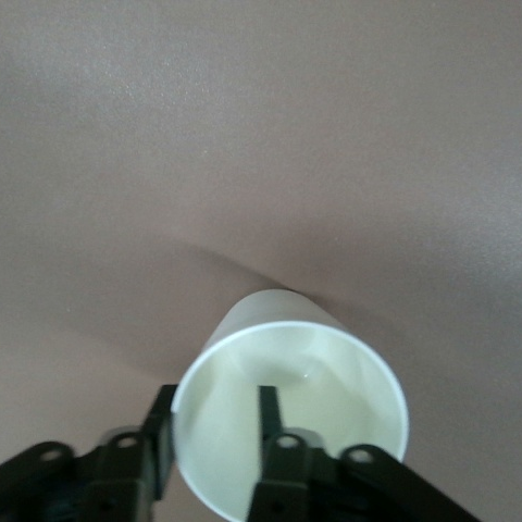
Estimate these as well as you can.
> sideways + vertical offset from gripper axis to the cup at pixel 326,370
5.0 centimeters to the right, 0.8 centimeters up
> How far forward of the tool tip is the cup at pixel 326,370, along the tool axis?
4.0 centimeters
